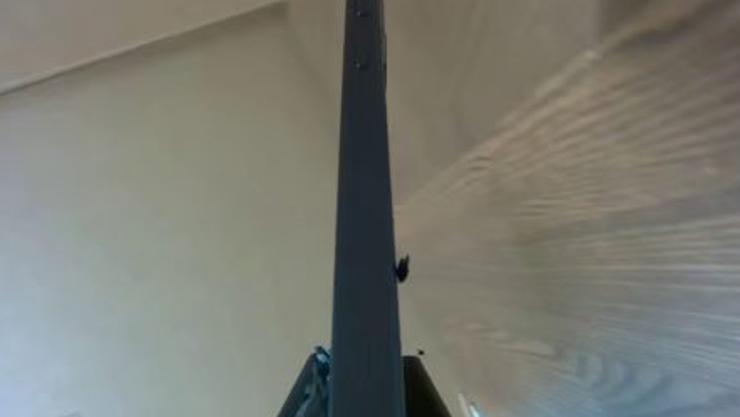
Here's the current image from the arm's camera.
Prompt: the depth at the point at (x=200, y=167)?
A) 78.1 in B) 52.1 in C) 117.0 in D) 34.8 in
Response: D) 34.8 in

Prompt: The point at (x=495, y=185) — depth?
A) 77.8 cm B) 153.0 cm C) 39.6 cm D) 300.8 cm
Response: C) 39.6 cm

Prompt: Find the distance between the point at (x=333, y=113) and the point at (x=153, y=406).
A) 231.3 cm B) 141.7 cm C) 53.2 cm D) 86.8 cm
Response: C) 53.2 cm

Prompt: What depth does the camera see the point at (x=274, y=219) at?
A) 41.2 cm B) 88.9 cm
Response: B) 88.9 cm

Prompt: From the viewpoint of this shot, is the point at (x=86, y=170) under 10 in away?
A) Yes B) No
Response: B) No

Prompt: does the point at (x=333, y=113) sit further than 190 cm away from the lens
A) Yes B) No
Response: B) No

